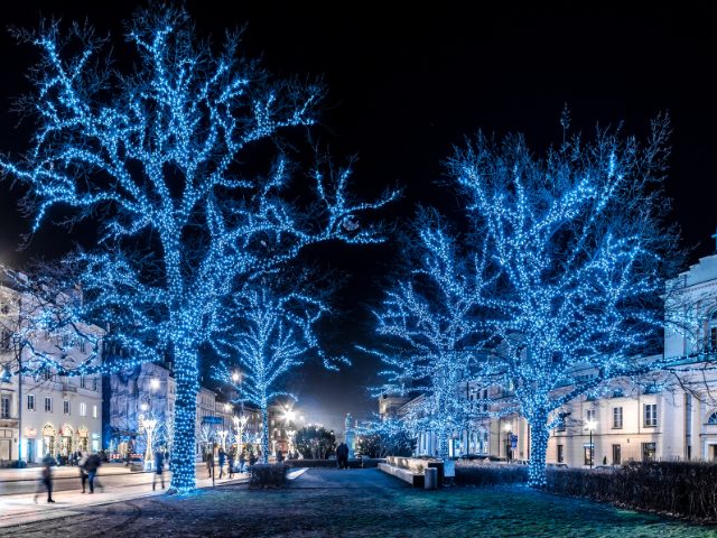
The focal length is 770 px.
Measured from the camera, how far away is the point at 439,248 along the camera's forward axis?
27932 millimetres

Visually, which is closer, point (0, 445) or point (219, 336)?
point (219, 336)

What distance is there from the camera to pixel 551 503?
764 inches

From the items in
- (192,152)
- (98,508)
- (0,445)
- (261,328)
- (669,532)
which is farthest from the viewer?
(0,445)

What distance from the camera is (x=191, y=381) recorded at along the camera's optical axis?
21705 mm

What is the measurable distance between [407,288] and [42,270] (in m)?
16.2

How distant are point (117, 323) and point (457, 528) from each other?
12.8 meters

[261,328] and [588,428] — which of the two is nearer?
[261,328]

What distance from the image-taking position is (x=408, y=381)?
48170 millimetres

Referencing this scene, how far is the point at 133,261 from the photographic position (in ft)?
74.5

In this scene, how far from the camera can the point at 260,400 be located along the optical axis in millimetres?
40342

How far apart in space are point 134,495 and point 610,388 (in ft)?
56.6

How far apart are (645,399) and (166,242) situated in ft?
133

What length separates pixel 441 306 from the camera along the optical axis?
124ft

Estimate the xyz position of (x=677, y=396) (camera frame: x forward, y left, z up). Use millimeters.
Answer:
(48453, -19920, -7949)

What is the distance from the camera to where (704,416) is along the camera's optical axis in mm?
46149

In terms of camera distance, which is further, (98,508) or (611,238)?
(611,238)

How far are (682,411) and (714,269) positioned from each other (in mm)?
9014

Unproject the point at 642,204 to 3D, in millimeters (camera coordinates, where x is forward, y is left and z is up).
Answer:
(24385, -8938, 2027)

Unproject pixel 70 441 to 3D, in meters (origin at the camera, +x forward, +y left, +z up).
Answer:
(72.09, 27.11, -16.16)

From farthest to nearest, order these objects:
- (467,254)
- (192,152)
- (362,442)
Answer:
1. (362,442)
2. (467,254)
3. (192,152)

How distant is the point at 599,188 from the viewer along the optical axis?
77.5 feet

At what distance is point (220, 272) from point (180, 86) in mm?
5335
